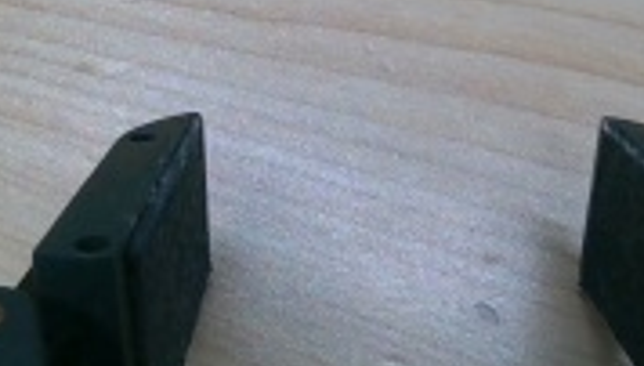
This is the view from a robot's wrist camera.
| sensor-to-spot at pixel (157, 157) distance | 7.8 cm. |
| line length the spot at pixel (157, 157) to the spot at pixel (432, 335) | 4.6 cm. |
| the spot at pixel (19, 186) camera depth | 11.4 cm. |
